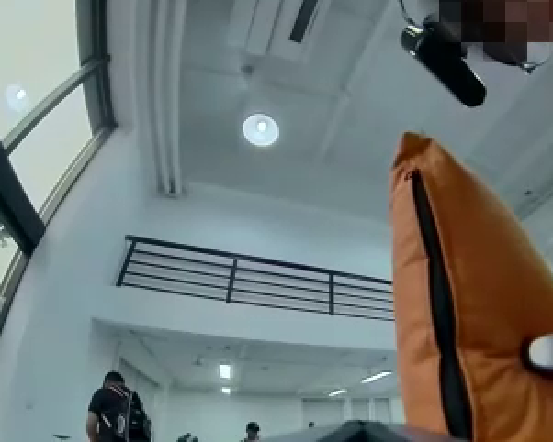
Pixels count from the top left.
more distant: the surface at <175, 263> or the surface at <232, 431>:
The surface at <232, 431>.
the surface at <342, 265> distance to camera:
4.72 m.
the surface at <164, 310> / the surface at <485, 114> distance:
6.26 m.
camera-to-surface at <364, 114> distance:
4.90 m.
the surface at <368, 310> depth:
4.20 m.
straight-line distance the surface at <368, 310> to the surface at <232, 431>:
5.32 m.
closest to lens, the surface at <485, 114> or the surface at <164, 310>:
The surface at <164, 310>.
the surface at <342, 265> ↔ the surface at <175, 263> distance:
2.69 m.
